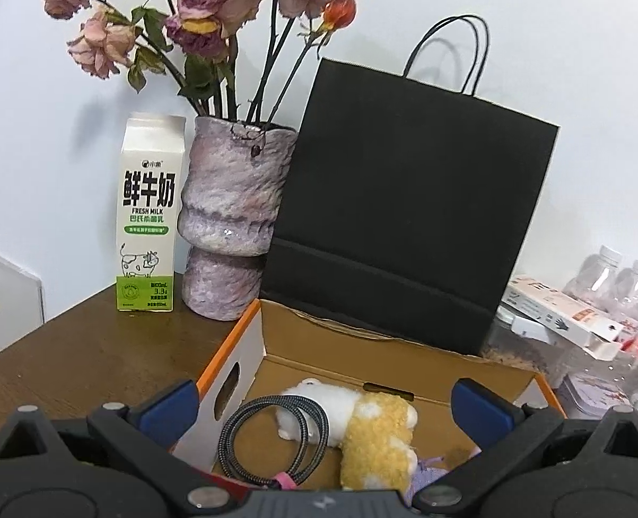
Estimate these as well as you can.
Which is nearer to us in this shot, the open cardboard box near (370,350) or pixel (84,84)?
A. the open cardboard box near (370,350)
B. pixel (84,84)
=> A
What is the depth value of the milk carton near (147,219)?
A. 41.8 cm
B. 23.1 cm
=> A
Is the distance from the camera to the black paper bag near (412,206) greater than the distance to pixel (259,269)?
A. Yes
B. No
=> B
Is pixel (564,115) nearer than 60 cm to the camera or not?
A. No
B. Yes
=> B
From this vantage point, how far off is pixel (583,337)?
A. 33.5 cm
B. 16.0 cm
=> A
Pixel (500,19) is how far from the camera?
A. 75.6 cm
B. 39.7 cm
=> B
